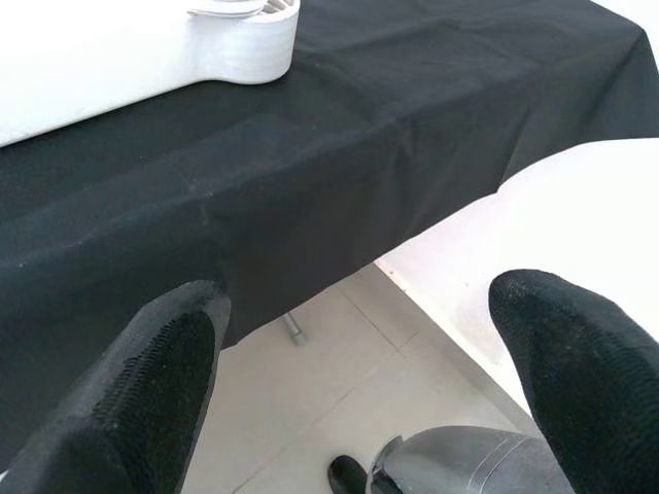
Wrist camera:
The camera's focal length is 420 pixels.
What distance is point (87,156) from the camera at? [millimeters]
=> About 200 millimeters from the camera.
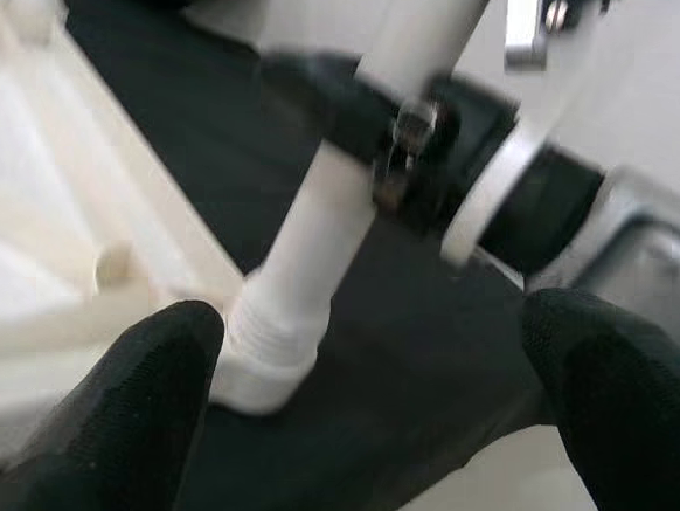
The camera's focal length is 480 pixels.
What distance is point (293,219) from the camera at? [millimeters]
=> About 226 millimeters from the camera.
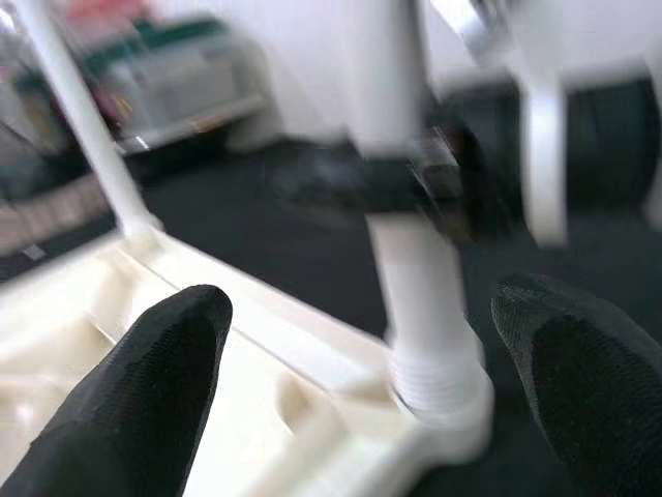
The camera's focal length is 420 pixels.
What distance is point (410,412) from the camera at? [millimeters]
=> About 236 millimeters from the camera.
